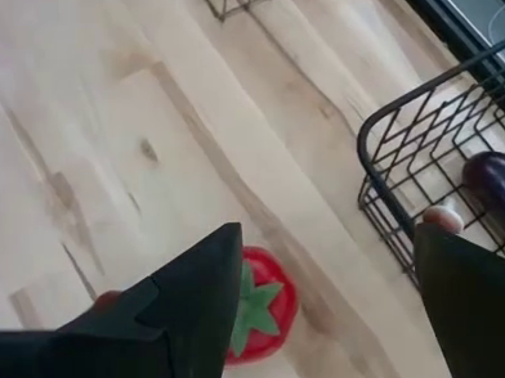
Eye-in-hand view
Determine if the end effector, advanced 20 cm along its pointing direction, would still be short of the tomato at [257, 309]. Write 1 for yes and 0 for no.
0
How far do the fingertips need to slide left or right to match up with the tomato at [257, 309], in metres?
Left: 0.035 m.
